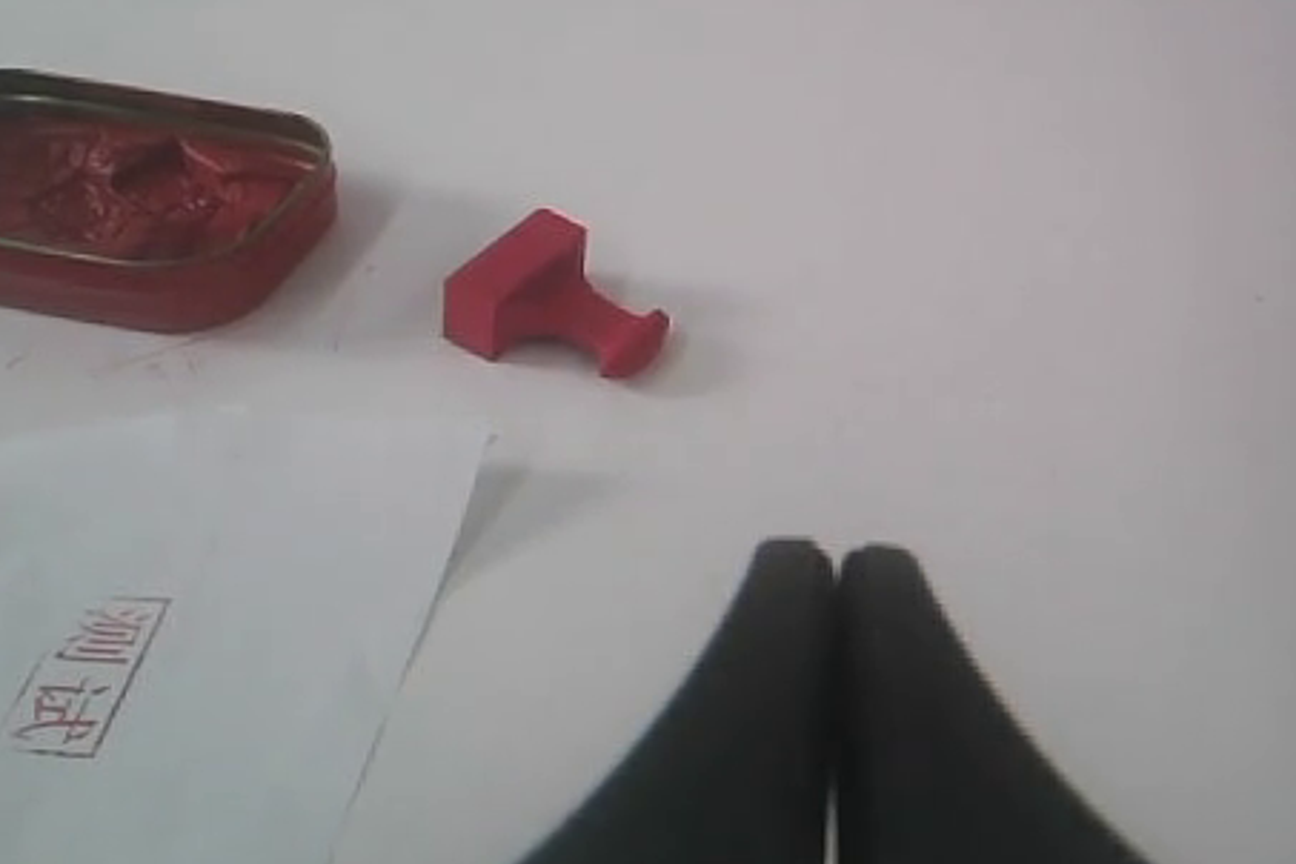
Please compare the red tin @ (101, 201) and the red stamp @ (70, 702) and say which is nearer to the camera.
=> red stamp
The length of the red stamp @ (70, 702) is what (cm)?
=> 3.6
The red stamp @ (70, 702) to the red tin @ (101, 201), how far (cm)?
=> 16.6
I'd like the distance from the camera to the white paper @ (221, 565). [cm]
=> 32.5
